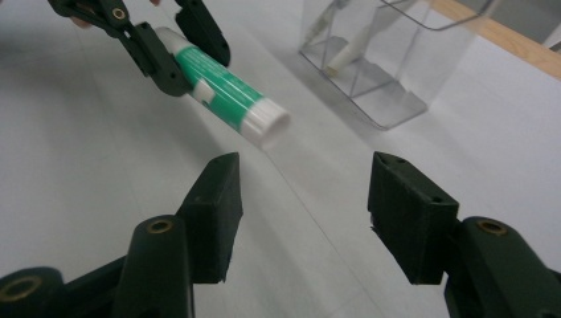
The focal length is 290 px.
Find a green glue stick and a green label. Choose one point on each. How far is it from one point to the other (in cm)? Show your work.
Green glue stick: at (252, 114), depth ≈ 14.3 cm
Green label: at (222, 93), depth ≈ 14.9 cm
Difference across the image ≈ 2.0 cm
Depth difference = 14.9 - 14.3 = 0.6 cm
Straight-line distance = sqrt(difference across the image^2 + depth difference^2) = sqrt(2.0^2 + 0.6^2) = 2.1 cm
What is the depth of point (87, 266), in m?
0.158
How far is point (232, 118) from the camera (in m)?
0.149
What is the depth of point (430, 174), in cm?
20.8
